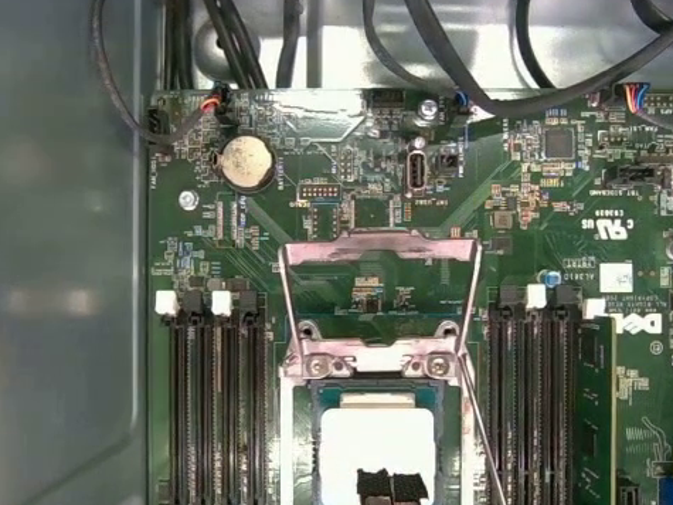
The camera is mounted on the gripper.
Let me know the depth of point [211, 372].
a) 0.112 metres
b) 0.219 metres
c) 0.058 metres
b)
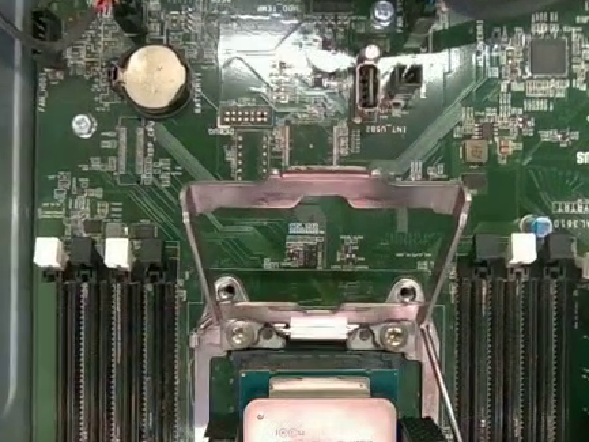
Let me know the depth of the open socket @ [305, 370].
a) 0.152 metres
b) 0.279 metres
a)
